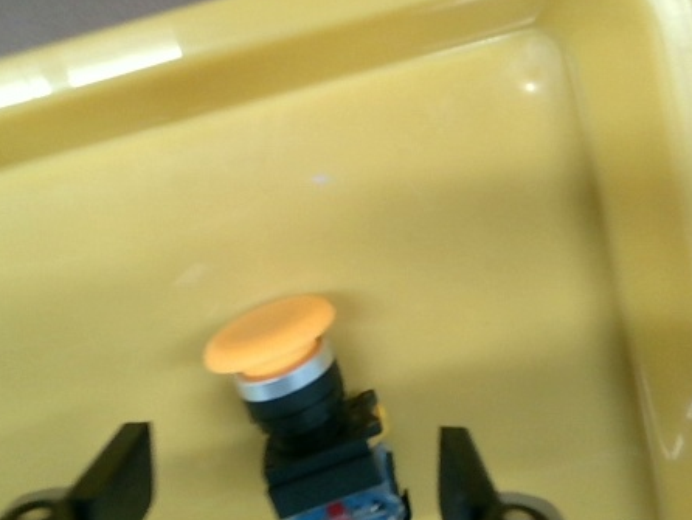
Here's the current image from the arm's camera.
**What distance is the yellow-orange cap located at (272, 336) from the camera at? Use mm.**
169

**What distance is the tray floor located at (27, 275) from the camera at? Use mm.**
189

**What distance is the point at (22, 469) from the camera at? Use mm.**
201

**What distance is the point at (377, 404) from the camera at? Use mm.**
188

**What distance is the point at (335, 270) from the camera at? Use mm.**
192

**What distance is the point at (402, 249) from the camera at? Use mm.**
191

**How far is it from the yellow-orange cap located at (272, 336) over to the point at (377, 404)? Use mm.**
43

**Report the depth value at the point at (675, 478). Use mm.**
197

